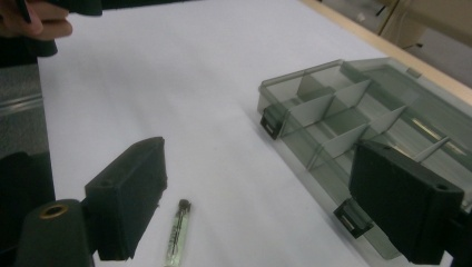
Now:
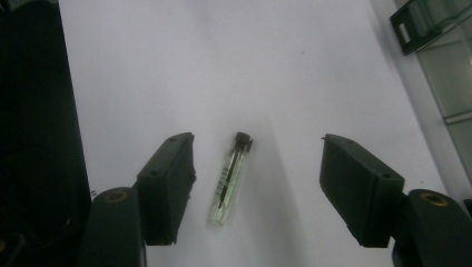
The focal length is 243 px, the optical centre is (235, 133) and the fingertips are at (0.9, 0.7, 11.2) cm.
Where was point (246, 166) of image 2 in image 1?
[189, 223]
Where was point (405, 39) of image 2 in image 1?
[270, 131]
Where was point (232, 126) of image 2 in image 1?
[176, 197]
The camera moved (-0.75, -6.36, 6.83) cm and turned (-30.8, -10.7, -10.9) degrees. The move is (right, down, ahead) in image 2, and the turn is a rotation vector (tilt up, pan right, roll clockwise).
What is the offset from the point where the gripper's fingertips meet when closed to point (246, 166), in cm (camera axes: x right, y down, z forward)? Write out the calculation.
In image 1: (189, 223)
Lens distortion: small
Without the rotation = (189, 223) rotated by (30.8, 10.7, 10.9) degrees = (234, 83)
Shift in y = 83 - 166 = -83 px
Pixels from centre = 83 - 133 = -50 px
Depth = (focal length · move down - pixels from centre · move ahead) / shift = (243 · (-6.36) - (-50) · 6.83) / (-83) = (-1545.48 - (-341.5)) / (-83) = -1203.98 / (-83) = 14.5 cm
Right of the camera = (x - centre x) · depth / focal length = (246 - 235) · 14.5 / 243 = 0.7 cm
Down from the camera = (y - centre y) · depth / focal length = (166 - 133) · 14.5 / 243 = 2.0 cm
Offset = (right, down, depth) - fingertips = (0.7, 2.0, 14.5) - (0.9, 0.7, 11.2) = (-0.2, 1.3, 3.3) cm
Between the fingers? no
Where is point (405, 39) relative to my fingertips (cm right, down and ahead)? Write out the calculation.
In image 1: (270, 131)
Lens distortion: small
Without the rotation = (270, 131) rotated by (30.8, 10.7, 10.9) degrees = (343, -4)
Shift in x = 343 - 405 = -62 px
Pixels from centre = 343 - 235 = 108 px
Depth = (focal length · move right - pixels from centre · move ahead) / shift = (243 · (-0.75) - 108 · 6.83) / (-62) = (-182.25 - 737.64) / (-62) = -919.89 / (-62) = 14.8 cm
Right of the camera ≈ 10.5 cm
Down from the camera ≈ -5.8 cm
Offset = (right, down, depth) - fingertips = (10.5, -5.8, 14.8) - (0.9, 0.7, 11.2) = (9.6, -6.5, 3.6) cm
Between the fingers? no
